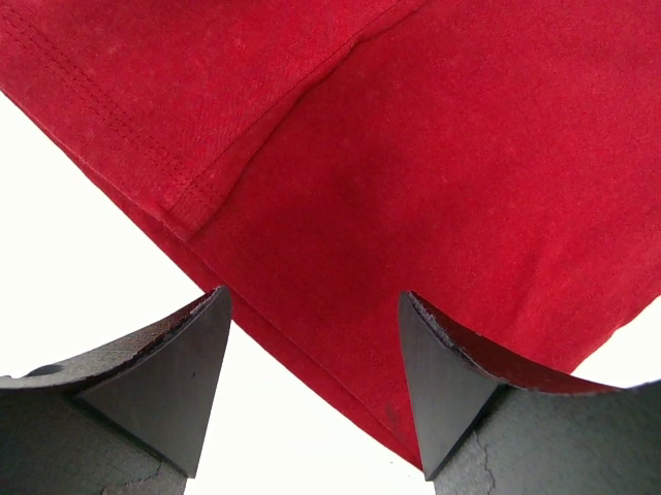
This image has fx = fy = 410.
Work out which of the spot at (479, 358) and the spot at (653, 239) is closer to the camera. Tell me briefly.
Going with the spot at (479, 358).

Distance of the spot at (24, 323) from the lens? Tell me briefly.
Around 171 millimeters.

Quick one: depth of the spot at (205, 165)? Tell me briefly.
158 millimeters from the camera.

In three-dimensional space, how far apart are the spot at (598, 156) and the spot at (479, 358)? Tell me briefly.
About 161 millimeters apart.

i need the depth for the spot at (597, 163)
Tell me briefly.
Approximately 194 millimeters.

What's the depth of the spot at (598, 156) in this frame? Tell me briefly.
It's roughly 193 millimeters from the lens.

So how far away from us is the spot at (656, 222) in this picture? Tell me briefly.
Close to 206 millimeters.

